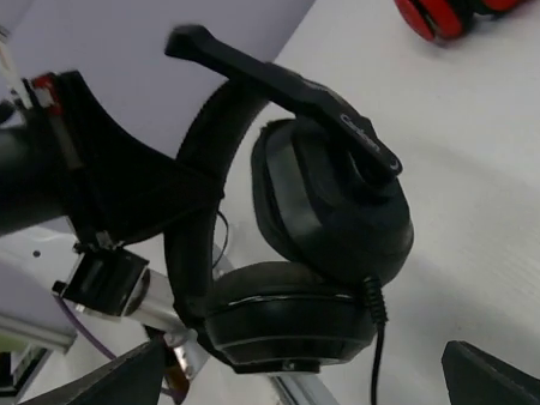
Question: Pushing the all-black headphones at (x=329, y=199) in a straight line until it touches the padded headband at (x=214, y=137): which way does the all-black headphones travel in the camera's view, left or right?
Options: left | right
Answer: left

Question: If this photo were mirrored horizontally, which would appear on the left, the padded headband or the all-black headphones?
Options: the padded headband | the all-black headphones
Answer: the all-black headphones

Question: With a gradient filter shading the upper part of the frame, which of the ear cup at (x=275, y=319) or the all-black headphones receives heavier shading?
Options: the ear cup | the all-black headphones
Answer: the all-black headphones

